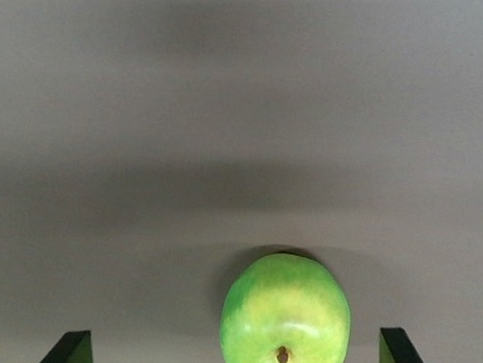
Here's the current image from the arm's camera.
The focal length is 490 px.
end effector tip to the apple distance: 0.114 meters
